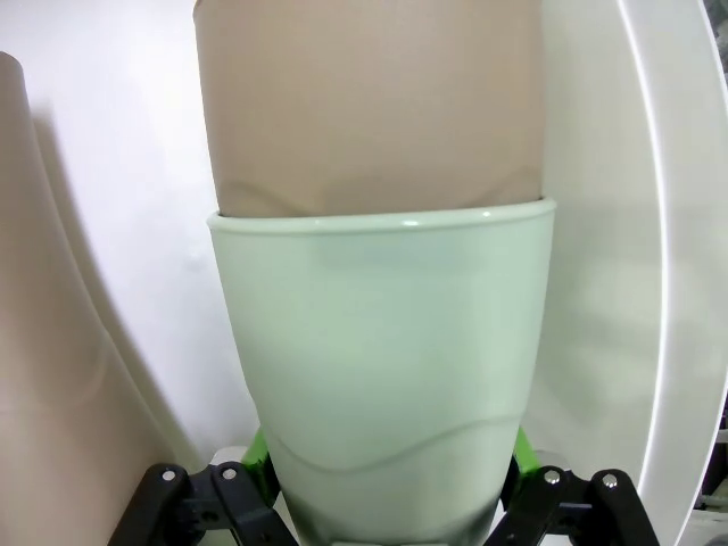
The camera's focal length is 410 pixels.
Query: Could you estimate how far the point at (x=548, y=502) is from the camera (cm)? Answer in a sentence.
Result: I'd estimate 7.9 cm.
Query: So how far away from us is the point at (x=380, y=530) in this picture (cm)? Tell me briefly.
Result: About 8.3 cm from the camera.
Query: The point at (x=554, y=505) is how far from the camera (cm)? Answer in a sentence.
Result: The depth is 7.9 cm.
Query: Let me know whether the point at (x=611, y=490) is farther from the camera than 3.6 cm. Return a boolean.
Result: true
